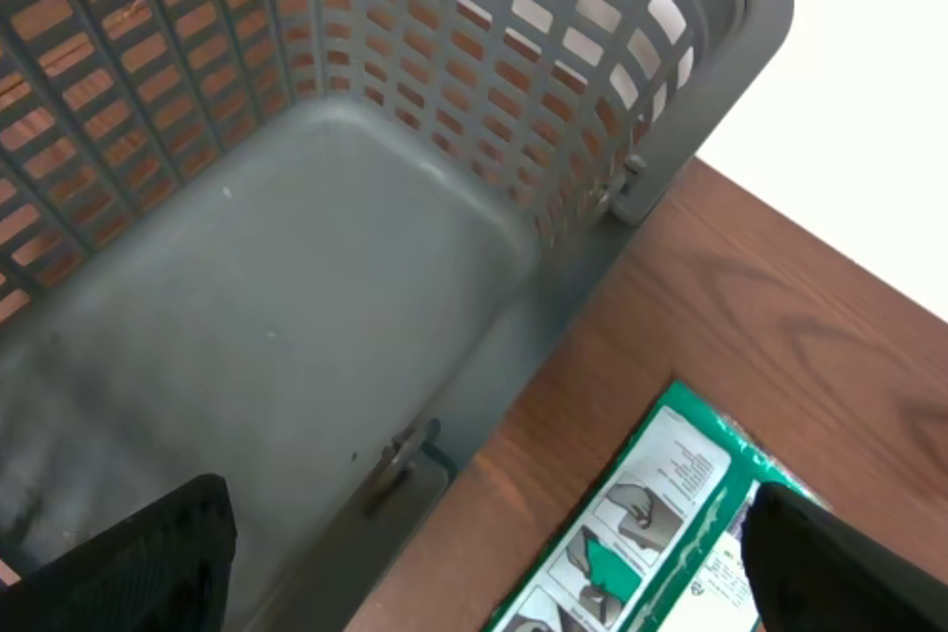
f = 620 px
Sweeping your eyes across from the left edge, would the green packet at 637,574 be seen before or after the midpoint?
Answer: after
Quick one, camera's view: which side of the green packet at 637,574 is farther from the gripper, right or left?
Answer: right
